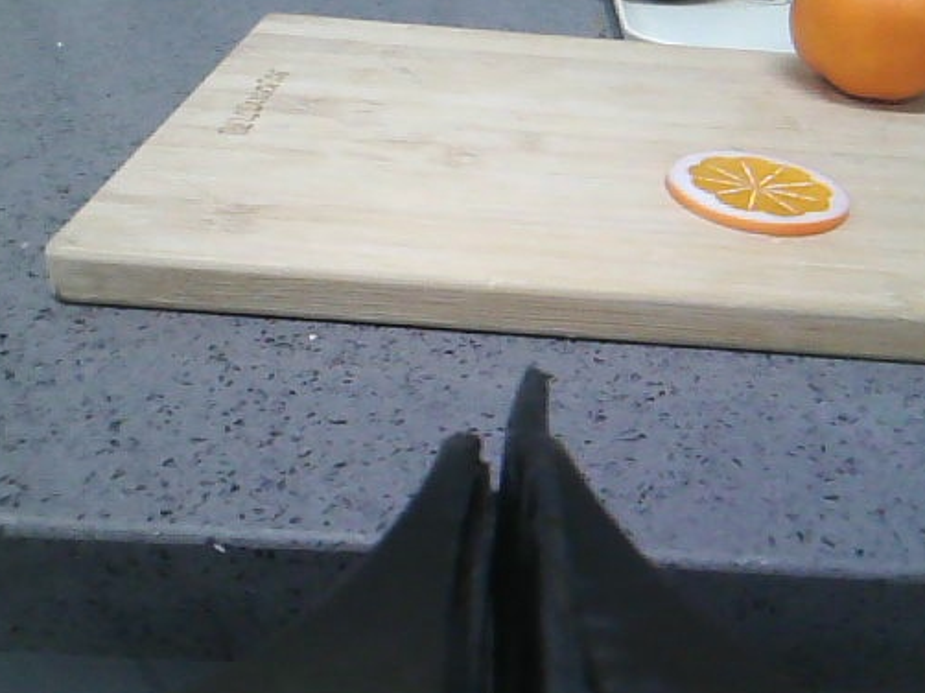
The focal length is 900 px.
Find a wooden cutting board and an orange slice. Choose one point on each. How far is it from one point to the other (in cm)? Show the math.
Wooden cutting board: pixel (360, 170), depth ≈ 29.6 cm
Orange slice: pixel (745, 190), depth ≈ 29.3 cm
Offset in the image plane ≈ 12.5 cm
Depth offset = 29.6 - 29.3 = 0.3 cm
Straight-line distance = √(offset in the image plane² + depth offset²) = √(12.5² + 0.3²) = 12.5 cm
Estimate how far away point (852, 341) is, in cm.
24.7
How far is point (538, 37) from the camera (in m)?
0.44
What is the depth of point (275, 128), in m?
0.32
